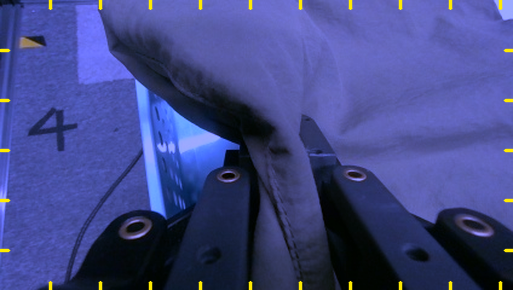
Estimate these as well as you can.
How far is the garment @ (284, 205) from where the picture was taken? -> Roughly 7.2 cm.
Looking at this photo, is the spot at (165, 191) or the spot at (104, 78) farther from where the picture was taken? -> The spot at (104, 78) is further away.
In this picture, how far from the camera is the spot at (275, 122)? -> Maybe 7.5 cm.
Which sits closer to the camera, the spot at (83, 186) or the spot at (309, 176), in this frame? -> Should be the spot at (309, 176).
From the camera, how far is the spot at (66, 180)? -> Roughly 81.3 cm from the viewpoint.
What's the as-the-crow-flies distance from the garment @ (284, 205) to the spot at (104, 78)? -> Close to 108.2 cm.
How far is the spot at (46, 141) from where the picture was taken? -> Around 84.7 cm.
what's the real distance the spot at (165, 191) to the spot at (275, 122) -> Close to 9.1 cm.
